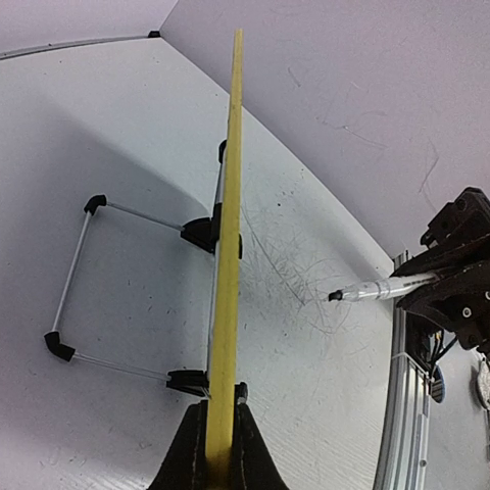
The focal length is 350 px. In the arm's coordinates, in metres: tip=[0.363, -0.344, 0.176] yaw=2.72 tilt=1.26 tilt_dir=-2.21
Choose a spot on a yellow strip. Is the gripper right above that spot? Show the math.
Yellow strip: pixel (226, 319)
Where the gripper would land: (85, 453)
Error right in the picture: about -0.013 m, ignoring height (the point only appears right of the landing spot because of the viewpoint)
Error up in the picture: about 0.019 m
Picture right, in the arm's axes = (cos(yaw), sin(yaw)) = (cos(2.72), sin(2.72)) = (-0.912, 0.409)
Picture up, in the arm's axes = (-sin(yaw), cos(yaw)) = (-0.409, -0.912)
Move = error right * picture right + error up * picture up = -0.013 * (-0.912, 0.409) + 0.019 * (-0.409, -0.912) = (0.004, -0.023) m
Goal = tip + move = (0.363, -0.344) + (0.004, -0.023) = (0.367, -0.367) m
Distance to move = sqrt(0.004^2 + (-0.023)^2) = 0.023 m
Lined up (within 0.02 m)? 0.023 >= 0.02, so no
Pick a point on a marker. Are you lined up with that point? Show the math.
Marker: pixel (394, 286)
Where the gripper would land: (85, 453)
Error right in the picture: about 0.082 m
Error up in the picture: about 0.061 m
Picture right, in the arm's axes = (cos(yaw), sin(yaw)) = (cos(2.72), sin(2.72)) = (-0.912, 0.409)
Picture up, in the arm's axes = (-sin(yaw), cos(yaw)) = (-0.409, -0.912)
Move = error right * picture right + error up * picture up = 0.082 * (-0.912, 0.409) + 0.061 * (-0.409, -0.912) = (-0.100, -0.022) m
Goal = tip + move = (0.363, -0.344) + (-0.100, -0.022) = (0.263, -0.366) m
Distance to move = sqrt((-0.100)^2 + (-0.022)^2) = 0.102 m
Lined up (within 0.02 m)? 0.102 >= 0.02, so no
